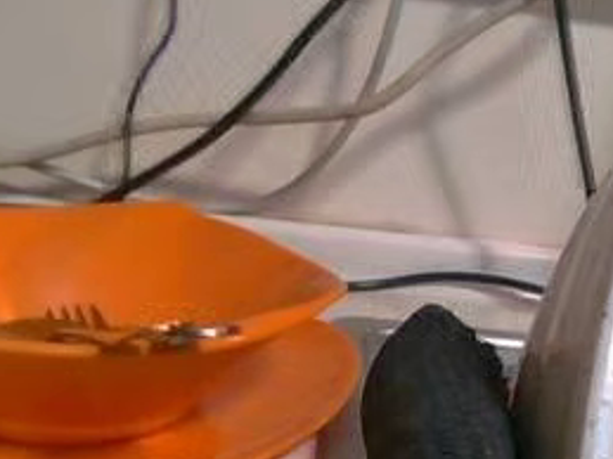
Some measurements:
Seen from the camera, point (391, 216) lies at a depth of 58.5 centimeters.
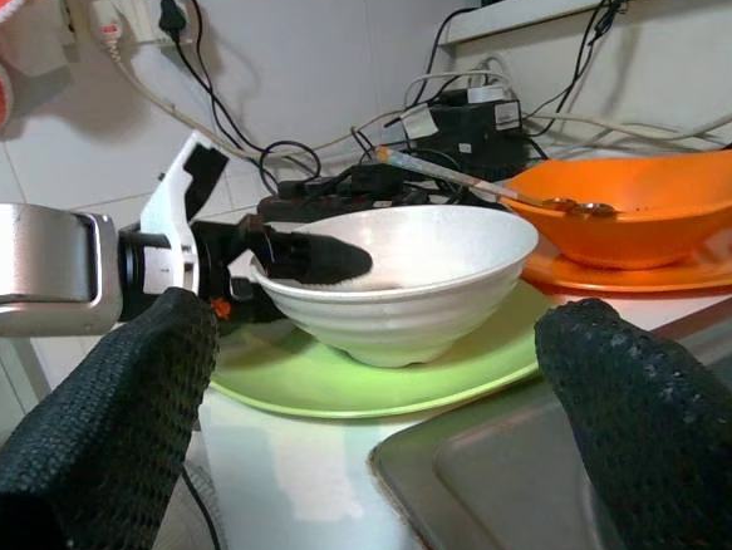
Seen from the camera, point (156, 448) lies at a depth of 7.0 centimeters.
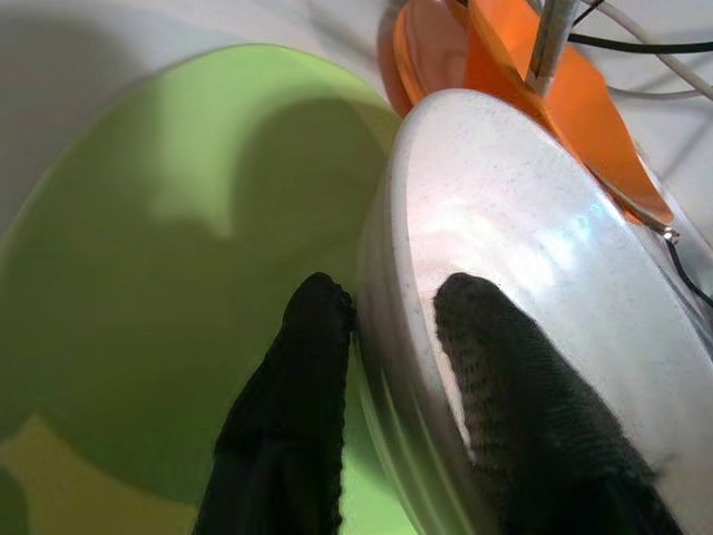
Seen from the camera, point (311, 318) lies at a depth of 7.7 centimeters.
